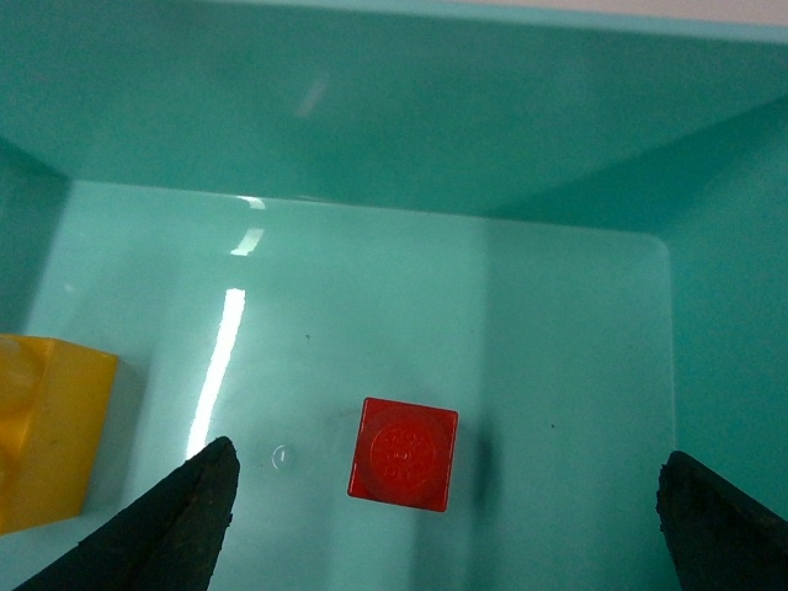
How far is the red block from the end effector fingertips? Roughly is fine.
4 centimeters.

